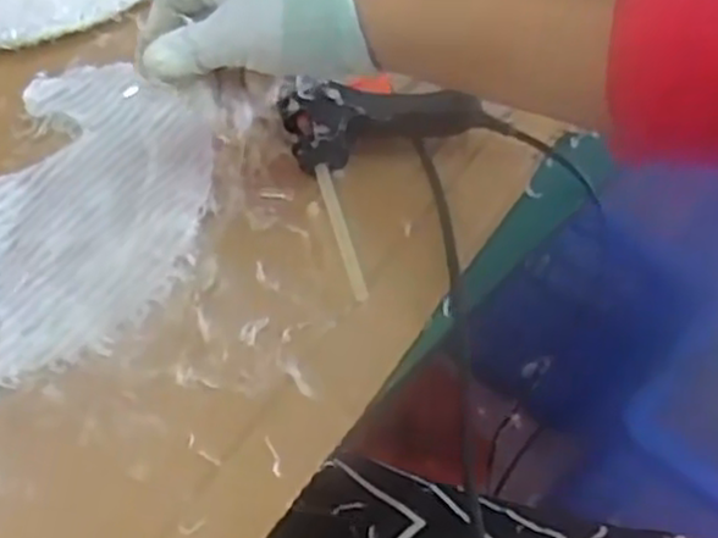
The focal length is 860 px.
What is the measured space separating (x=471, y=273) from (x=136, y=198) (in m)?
0.19

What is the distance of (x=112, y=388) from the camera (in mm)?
409

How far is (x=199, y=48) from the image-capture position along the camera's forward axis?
1.347ft

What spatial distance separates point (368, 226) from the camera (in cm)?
49.5

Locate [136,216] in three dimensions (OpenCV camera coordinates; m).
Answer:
(-0.124, -0.029, 0.465)

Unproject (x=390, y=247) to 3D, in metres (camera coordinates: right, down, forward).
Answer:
(0.015, -0.012, 0.488)

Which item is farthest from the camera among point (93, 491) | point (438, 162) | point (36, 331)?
point (438, 162)

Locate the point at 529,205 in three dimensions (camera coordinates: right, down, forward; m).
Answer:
(0.094, -0.036, 0.524)

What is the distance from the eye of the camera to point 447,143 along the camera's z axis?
526 mm

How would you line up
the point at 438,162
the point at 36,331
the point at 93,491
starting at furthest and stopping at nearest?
1. the point at 438,162
2. the point at 36,331
3. the point at 93,491

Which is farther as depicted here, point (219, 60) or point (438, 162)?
point (438, 162)

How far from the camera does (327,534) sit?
52.3 cm

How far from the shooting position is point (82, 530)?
0.36m

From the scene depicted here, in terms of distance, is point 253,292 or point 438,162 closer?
point 253,292

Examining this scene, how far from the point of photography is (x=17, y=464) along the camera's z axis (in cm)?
37.9

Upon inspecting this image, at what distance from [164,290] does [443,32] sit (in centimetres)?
18.7

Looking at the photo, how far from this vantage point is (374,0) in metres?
0.40

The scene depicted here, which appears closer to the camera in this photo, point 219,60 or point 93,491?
point 93,491

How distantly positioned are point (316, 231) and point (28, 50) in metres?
0.24

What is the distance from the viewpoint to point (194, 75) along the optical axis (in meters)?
0.43

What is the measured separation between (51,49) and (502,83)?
297mm

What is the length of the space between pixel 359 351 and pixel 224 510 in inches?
4.29

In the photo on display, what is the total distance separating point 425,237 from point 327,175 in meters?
0.07
